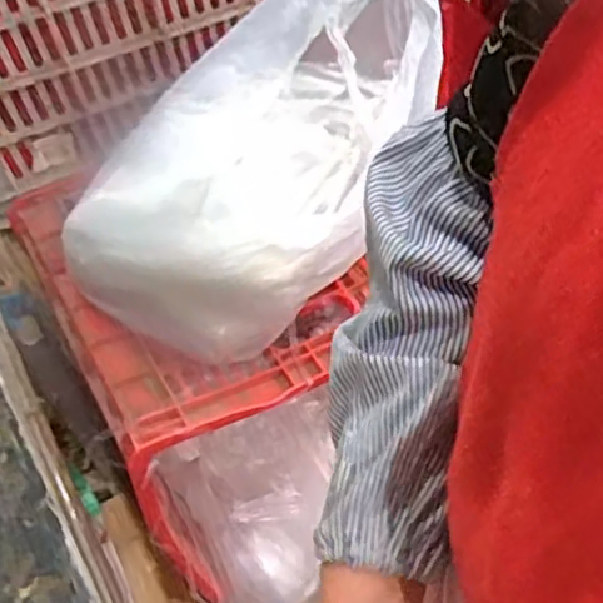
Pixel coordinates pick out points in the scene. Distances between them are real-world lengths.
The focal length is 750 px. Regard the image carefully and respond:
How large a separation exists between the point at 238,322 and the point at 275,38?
11.86 inches

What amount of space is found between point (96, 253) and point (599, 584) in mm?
642

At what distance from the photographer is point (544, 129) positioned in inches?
9.16

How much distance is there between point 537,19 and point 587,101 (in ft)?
0.256

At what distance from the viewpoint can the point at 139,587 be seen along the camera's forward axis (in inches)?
40.45

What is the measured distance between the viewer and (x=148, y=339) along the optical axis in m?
0.822

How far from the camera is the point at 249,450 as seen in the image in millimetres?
1043

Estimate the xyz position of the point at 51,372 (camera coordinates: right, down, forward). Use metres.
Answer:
(-0.292, 0.093, 0.957)

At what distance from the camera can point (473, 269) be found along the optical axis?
352 millimetres

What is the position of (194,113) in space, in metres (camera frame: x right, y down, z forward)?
(-0.102, -0.184, 0.854)

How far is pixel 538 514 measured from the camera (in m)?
0.230

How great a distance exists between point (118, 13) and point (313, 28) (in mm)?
233

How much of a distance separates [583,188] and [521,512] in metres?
0.106

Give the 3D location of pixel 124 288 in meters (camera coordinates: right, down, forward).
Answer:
(-0.167, -0.005, 0.789)

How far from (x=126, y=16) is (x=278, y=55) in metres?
0.181

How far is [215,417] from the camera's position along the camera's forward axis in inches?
29.67

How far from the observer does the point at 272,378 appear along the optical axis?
794 mm

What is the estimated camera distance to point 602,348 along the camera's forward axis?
0.194m
